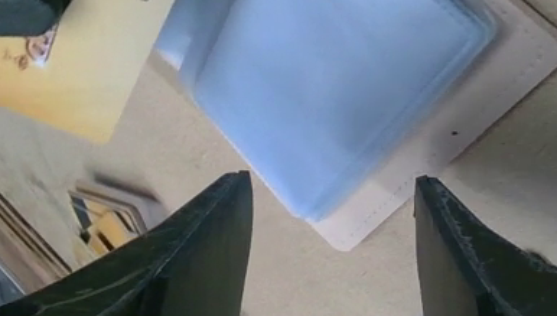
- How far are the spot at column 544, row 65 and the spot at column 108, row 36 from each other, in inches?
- About 4.0 inches.
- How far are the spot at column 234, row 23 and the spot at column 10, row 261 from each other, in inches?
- About 13.9 inches.
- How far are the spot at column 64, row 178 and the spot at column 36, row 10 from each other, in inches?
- About 8.4 inches.
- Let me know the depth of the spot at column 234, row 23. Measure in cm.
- 16.8 centimetres, roughly.
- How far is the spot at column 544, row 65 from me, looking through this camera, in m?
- It's about 0.120 metres away.
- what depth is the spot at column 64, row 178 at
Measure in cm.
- 34.3 centimetres from the camera.
